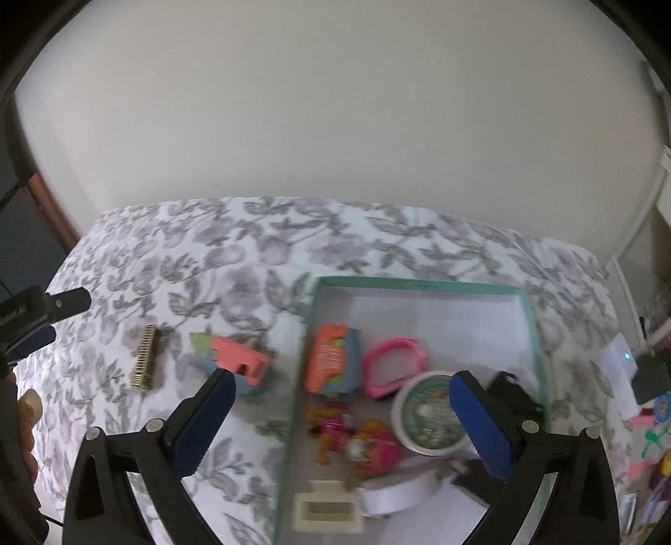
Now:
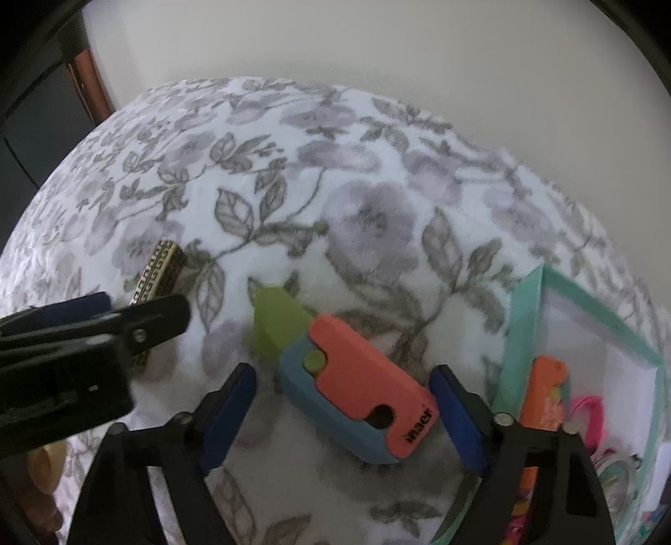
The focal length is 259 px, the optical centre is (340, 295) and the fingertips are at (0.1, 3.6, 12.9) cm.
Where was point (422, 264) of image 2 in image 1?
[264, 302]
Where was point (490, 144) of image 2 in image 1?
[322, 202]
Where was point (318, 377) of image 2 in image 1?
[217, 361]
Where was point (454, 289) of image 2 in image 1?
[282, 309]
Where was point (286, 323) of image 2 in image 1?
[202, 345]
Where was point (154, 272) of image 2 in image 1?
[146, 343]
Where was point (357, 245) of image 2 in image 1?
[233, 304]
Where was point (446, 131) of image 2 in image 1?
[290, 208]
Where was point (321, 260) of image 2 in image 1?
[218, 315]
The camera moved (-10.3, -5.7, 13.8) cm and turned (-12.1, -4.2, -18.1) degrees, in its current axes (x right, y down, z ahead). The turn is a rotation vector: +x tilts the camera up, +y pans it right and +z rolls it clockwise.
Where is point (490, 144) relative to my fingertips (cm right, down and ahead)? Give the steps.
Same point in image 1: (322, 202)
Lens distortion: too large to triangulate
Depth by eye ≈ 20.9 cm
Right of the camera ≈ 16.2 cm
Down from the camera ≈ -16.3 cm
From the fingertips = (right, down, depth) − fingertips = (16.2, -16.3, 20.9) − (0.1, 3.6, 12.9) = (16.1, -19.9, 8.0) cm
Between the fingers? no
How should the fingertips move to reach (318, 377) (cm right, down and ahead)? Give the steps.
Same point in image 1: (217, 361)
Lens distortion: significant, but it mostly cancels in the depth
With the camera's turn undone = (217, 361) rotated by (12.1, 4.2, 18.1) degrees = (236, 268)
Disparity in y = 268 − 377 = -109 px
Pixels from centre = 268 − 295 = -27 px
Depth = (focal length × move down − pixels from centre × move ahead) ÷ disparity = (259 × (-5.7) − (-27) × 13.8) ÷ (-109) = (-1476.3 − (-372.6)) ÷ (-109) = -1103.7 ÷ (-109) = 10.1 cm
Right of the camera ≈ -0.9 cm
Down from the camera ≈ 3.4 cm
From the fingertips = (right, down, depth) − fingertips = (-0.9, 3.4, 10.1) − (0.1, 3.6, 12.9) = (-1.0, -0.2, -2.8) cm
Between the fingers? maybe
